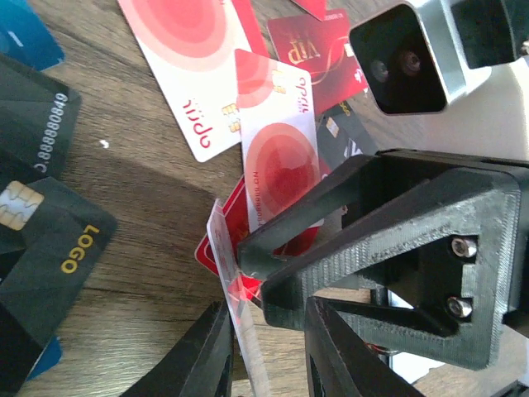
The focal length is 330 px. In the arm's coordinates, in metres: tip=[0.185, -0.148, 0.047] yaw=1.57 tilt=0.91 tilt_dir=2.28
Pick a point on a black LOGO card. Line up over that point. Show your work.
Black LOGO card: pixel (58, 240)
Where the gripper would land: (261, 317)
Gap right in the image ≈ -0.047 m
Gap up in the image ≈ 0.024 m
Image right, in the arm's axes = (cos(yaw), sin(yaw)) = (cos(1.57), sin(1.57)) = (0.001, 1.000)
Image up, in the arm's axes = (-sin(yaw), cos(yaw)) = (-1.000, 0.001)
Move = gap right * image right + gap up * image up = -0.047 * (0.001, 1.000) + 0.024 * (-1.000, 0.001) = (-0.024, -0.047) m
Goal = tip + move = (0.185, -0.148) + (-0.024, -0.047) = (0.161, -0.195) m
Length of the move = sqrt((-0.024)^2 + (-0.047)^2) = 0.053 m
Lined up to begin with (within 0.02 m)? 0.053 >= 0.02, so no
